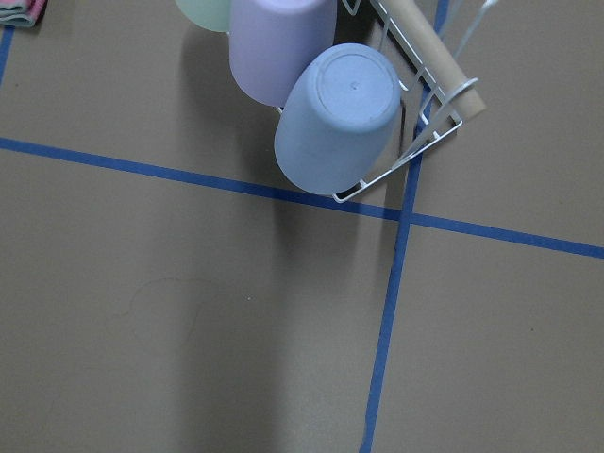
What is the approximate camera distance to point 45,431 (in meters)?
0.39

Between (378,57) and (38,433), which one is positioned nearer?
(378,57)

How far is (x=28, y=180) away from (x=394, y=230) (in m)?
0.34

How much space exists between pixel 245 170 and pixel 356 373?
21.1 cm

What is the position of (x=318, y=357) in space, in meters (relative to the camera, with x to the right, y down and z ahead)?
(0.015, 0.120, 0.394)

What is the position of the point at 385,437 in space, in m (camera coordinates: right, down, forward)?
(0.074, 0.190, 0.388)

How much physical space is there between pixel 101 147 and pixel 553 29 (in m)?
0.44

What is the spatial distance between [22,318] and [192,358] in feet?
0.53

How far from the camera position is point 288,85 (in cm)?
27.9

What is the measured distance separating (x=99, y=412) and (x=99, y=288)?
11.3cm

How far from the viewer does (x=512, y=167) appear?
1.314 ft

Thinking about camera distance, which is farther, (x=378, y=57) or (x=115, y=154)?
(x=115, y=154)

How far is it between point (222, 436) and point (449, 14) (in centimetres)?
44.1

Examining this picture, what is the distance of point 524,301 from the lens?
0.39 meters

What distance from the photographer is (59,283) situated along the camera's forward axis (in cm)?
39.7

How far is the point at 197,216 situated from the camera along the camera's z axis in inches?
15.85

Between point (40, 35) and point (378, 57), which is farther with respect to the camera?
point (40, 35)

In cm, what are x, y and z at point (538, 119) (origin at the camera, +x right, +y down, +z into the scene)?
(21.9, -9.8, 40.3)

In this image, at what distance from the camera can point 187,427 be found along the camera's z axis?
39.3 cm

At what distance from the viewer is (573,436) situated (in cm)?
38.6

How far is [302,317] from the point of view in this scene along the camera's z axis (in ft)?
1.30
